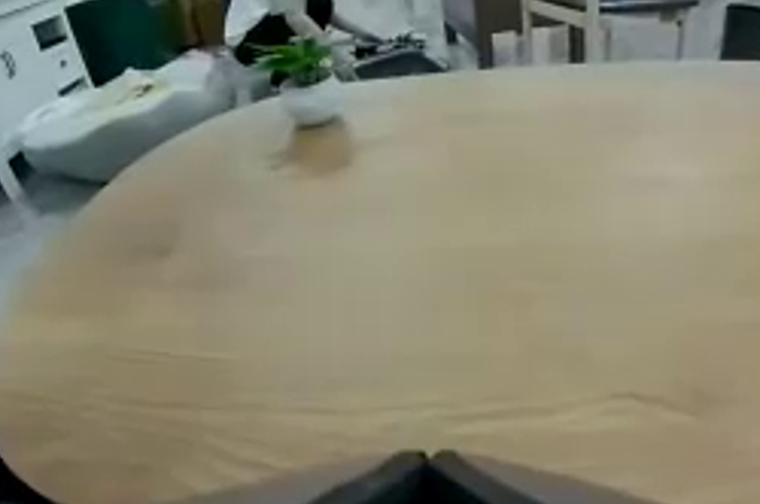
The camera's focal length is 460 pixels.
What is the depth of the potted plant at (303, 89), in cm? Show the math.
Real span ≈ 8.3 cm
Opposite edges: (291, 40), (312, 126)
Span in pixels = √((312 − 291)² + (126 − 40)²) = 89 px
Depth = focal length × real span / span in pixels = 460 × 8.3 / 89 = 42.9 cm
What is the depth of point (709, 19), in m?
2.573
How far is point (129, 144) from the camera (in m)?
1.458
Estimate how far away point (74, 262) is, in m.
0.300
